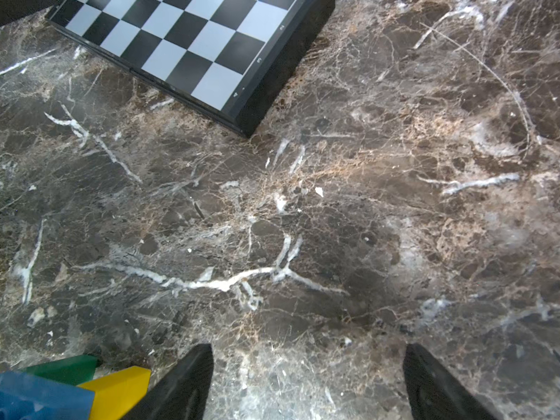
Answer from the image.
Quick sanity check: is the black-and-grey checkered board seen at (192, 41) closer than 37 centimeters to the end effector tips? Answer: yes
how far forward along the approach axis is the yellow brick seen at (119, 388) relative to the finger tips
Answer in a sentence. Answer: To be level with the yellow brick seen at (119, 388), the gripper must still advance 2.5 centimeters.
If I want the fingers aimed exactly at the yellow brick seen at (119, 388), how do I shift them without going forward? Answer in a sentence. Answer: Aiming the tool tip at the yellow brick seen at (119, 388) without moving forward requires 11.7 centimeters left and 6.7 centimeters down.
